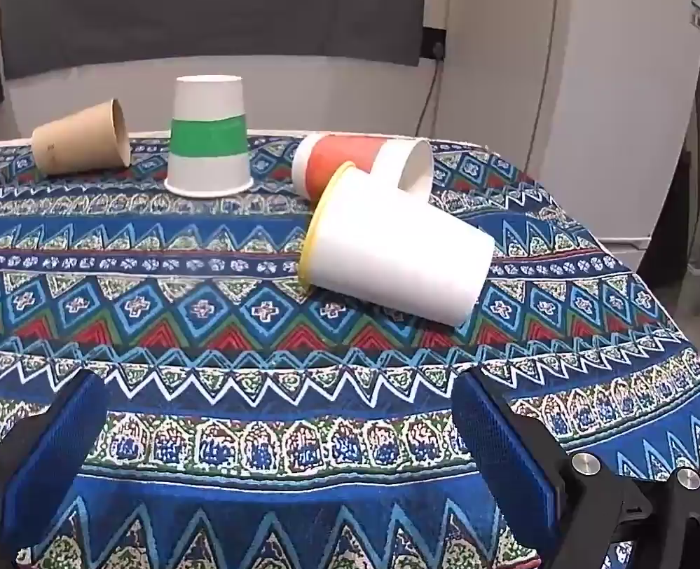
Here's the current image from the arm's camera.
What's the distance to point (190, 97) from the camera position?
Its depth is about 28.5 centimetres.
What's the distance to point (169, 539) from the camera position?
Its depth is about 12.5 centimetres.
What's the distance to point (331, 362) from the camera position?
Its depth is about 20.8 centimetres.
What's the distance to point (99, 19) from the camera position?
Its depth is about 79.9 centimetres.
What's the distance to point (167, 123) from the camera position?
Its depth is about 102.9 centimetres.
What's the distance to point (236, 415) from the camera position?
Its depth is about 17.5 centimetres.
